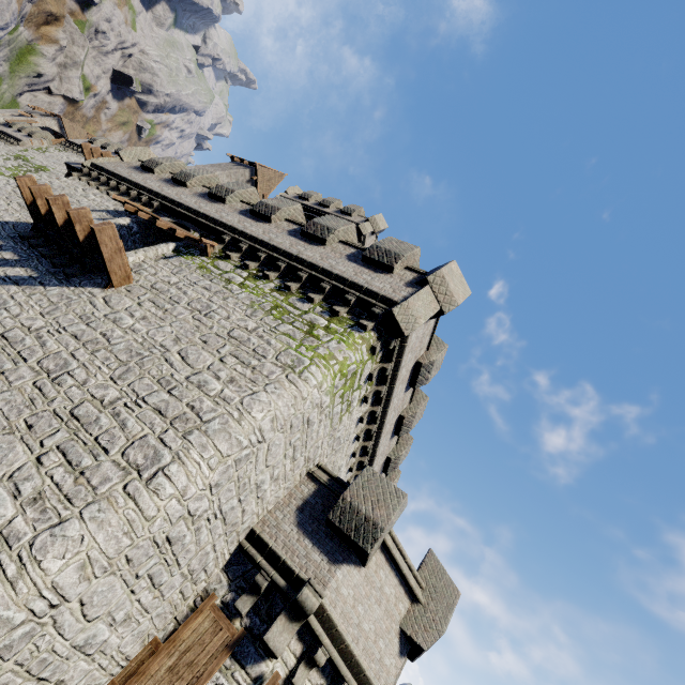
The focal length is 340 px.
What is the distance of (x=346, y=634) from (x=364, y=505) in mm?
2738

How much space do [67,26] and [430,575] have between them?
91787mm

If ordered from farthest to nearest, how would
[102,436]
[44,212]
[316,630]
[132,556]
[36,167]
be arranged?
[36,167] > [44,212] > [316,630] > [102,436] > [132,556]

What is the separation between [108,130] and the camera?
7806 cm

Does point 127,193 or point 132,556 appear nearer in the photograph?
point 132,556

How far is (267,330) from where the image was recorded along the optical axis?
9.26m

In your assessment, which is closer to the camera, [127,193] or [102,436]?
[102,436]

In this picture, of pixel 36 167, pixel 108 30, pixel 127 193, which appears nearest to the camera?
pixel 127 193

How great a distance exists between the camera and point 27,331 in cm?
823

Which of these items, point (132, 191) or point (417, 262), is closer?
point (417, 262)

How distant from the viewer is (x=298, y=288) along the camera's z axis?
36.8ft

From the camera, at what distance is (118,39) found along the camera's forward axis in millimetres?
72250

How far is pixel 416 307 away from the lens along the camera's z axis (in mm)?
10250

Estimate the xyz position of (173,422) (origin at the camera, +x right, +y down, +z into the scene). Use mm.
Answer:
(-3259, 1541, 6621)

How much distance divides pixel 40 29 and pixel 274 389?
8325cm

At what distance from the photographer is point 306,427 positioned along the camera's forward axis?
28.1 feet

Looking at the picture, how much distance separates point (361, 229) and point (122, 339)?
23247 mm

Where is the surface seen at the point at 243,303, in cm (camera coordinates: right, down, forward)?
(-294, -116, 1018)

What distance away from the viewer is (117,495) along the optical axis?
5.43 m

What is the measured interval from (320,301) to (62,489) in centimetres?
744

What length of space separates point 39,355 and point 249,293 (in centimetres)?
524

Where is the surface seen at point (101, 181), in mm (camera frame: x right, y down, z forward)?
(-12277, -8194, 17422)

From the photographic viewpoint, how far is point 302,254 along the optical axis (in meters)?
12.2
